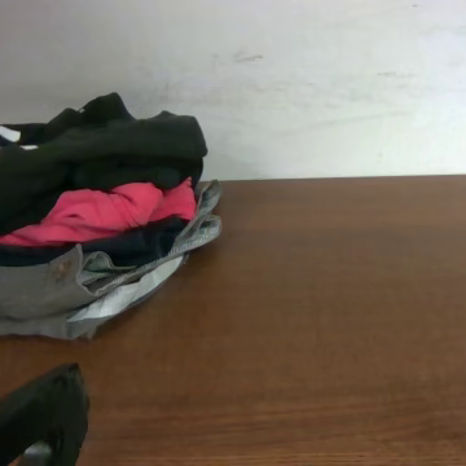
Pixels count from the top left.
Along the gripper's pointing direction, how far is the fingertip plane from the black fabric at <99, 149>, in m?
0.296 meters.
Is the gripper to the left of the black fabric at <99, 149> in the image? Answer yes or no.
No.
